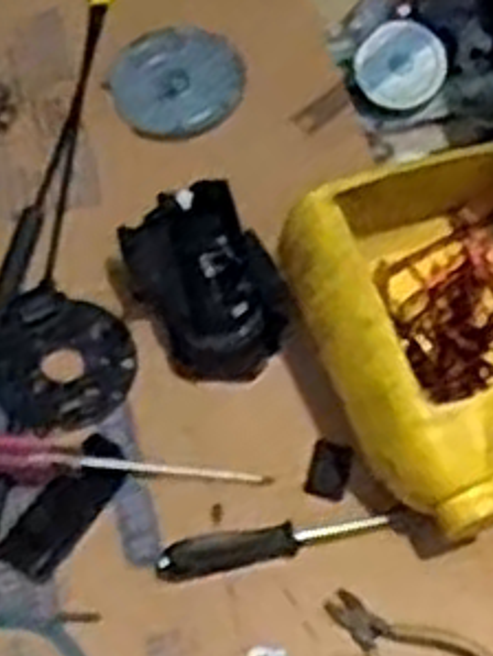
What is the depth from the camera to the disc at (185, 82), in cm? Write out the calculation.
Edge pixels: (106, 80), (246, 80)
Actual size across the view ≈ 10.4 cm
Size in the image = 246 − 106 = 140 px
Focal length ≈ 1410 px
Depth = focal length × actual size / size in the image = 1410 × 10.4 / 140 = 104.7 cm
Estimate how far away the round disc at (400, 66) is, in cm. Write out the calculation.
Edge pixels: (351, 65), (449, 65)
Actual size across the view ≈ 7.2 cm
Size in the image = 449 − 351 = 98 px
Depth = focal length × actual size / size in the image = 1410 × 7.2 / 98 = 103.6 cm
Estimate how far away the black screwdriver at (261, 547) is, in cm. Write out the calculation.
Edge pixels: (156, 565), (395, 517)
Actual size across the view ≈ 14.7 cm
Size in the image = √((395 − 156)² + (565 − 517)²) = 244 px
Depth = focal length × actual size / size in the image = 1410 × 14.7 / 244 = 84.9 cm
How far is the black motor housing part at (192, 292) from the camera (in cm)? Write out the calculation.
Edge pixels: (158, 195), (259, 373)
Actual size across the view ≈ 13.4 cm
Size in the image = √((259 − 158)² + (373 − 195)²) = 205 px
Depth = focal length × actual size / size in the image = 1410 × 13.4 / 205 = 92.2 cm
